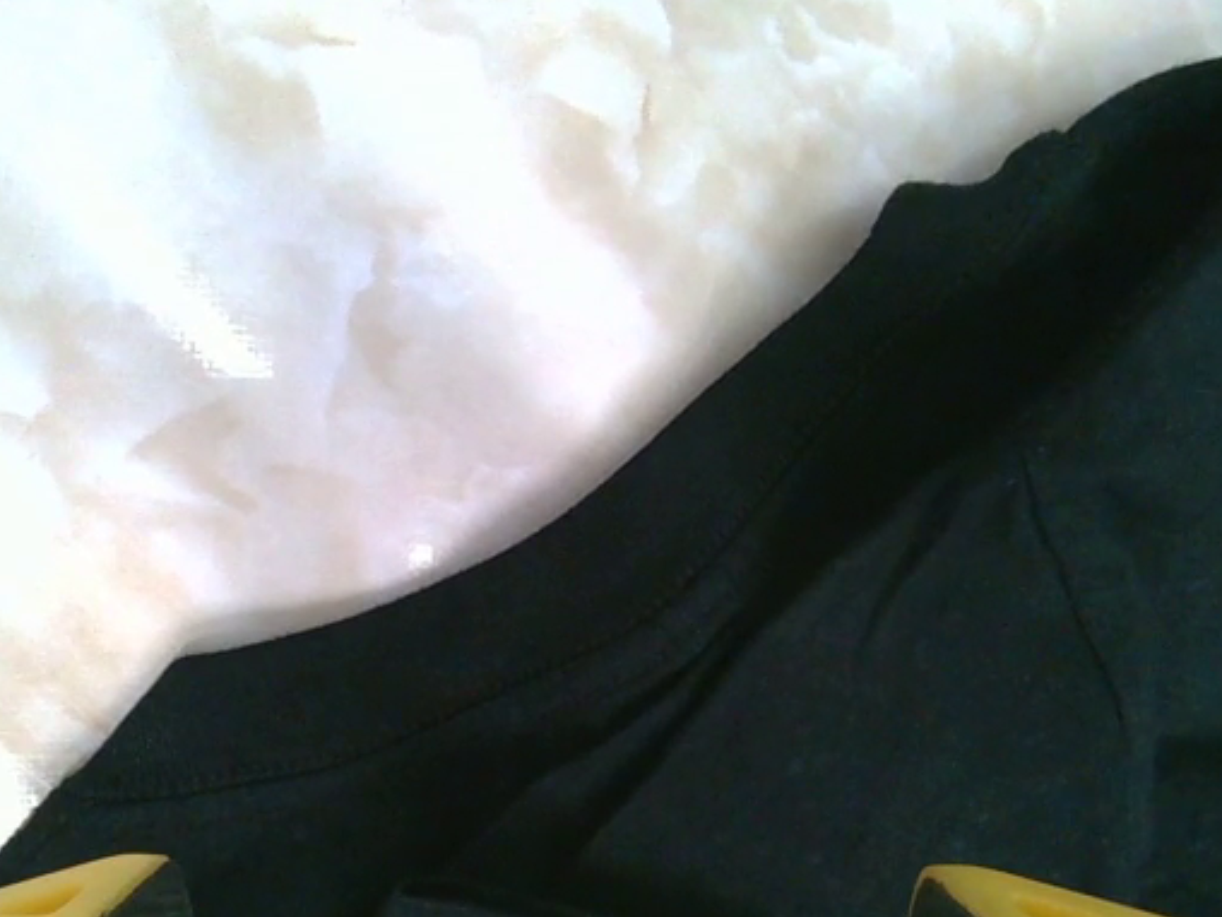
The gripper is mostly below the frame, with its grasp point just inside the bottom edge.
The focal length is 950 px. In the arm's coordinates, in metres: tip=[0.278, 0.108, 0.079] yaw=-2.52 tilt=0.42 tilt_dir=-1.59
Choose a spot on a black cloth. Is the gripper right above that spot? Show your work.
Black cloth: at (552, 843)
Spot straight below the gripper: (444, 726)
Offset right in the image ≈ 0.016 m
Offset up in the image ≈ -0.017 m
Image right, in the arm's axes = (cos(yaw), sin(yaw)) = (cos(-2.52), sin(-2.52)) = (-0.813, -0.582)
Image up, in the arm's axes = (-sin(yaw), cos(yaw)) = (0.582, -0.813)
Move = offset right × image right + offset up × image up = 0.016 × (-0.813, -0.582) + (-0.017) × (0.582, -0.813) = (-0.023, 0.005) m
Target = tip + move = (0.278, 0.108) + (-0.023, 0.005) = (0.255, 0.113) m
Distance to move = √((-0.023)² + 0.005²) = 0.024 m
Lined up (within 0.02 m)? 0.024 ≥ 0.02, so no
